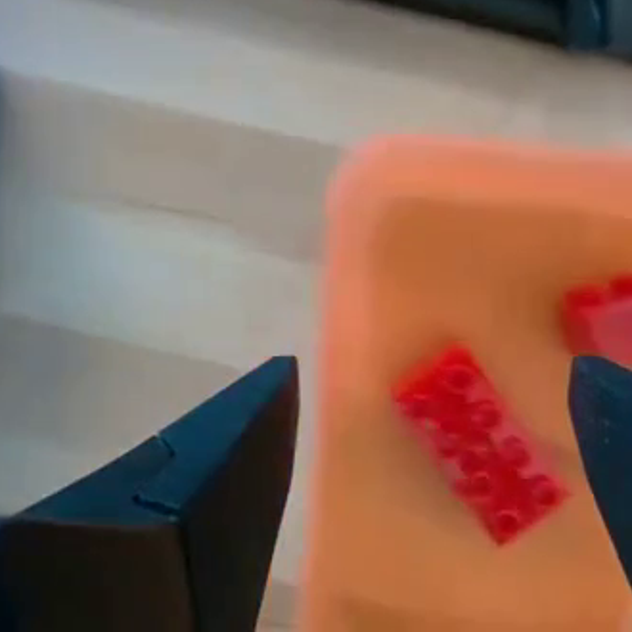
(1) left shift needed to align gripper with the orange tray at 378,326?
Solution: yes
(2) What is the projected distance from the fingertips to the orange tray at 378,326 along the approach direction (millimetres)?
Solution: 114 millimetres more.
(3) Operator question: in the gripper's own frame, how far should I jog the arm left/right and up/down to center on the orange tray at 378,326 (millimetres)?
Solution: You'd move 16 millimetres to the left and 39 millimetres down.
